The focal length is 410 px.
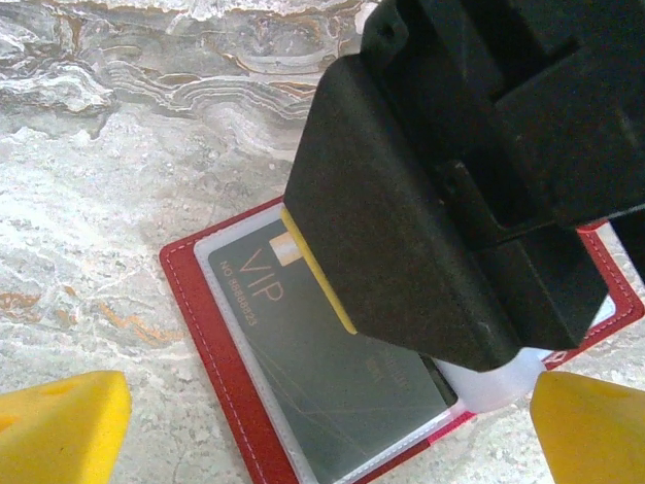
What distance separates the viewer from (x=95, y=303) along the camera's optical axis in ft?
0.481

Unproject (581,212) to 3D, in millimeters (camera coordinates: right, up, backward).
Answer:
(33, 4, -50)

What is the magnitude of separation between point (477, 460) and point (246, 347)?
0.298 ft

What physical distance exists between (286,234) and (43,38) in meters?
0.140

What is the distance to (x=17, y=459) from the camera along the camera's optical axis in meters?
0.062

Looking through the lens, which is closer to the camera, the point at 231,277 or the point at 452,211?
the point at 452,211

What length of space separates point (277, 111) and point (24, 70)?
10.8 cm

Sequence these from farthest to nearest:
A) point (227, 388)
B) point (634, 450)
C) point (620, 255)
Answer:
point (620, 255), point (227, 388), point (634, 450)

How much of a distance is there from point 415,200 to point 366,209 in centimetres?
1.0

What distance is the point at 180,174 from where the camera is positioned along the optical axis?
0.531 feet

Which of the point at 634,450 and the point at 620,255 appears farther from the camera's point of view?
the point at 620,255

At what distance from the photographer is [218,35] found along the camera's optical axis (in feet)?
0.592

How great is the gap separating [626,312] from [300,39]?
178mm

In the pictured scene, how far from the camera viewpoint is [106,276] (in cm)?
14.9

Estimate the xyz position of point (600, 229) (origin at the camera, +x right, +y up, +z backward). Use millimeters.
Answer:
(115, 5, -165)

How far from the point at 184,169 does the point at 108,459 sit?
4.26 inches

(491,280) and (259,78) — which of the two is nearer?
(491,280)

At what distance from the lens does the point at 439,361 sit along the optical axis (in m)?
0.135

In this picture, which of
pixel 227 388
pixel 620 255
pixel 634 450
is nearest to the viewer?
pixel 634 450

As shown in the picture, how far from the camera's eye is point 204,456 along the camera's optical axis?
13.6cm

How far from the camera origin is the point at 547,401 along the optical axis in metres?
0.087

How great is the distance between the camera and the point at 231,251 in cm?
14.4

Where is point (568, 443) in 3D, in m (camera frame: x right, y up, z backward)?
(0.049, -0.040, -0.080)
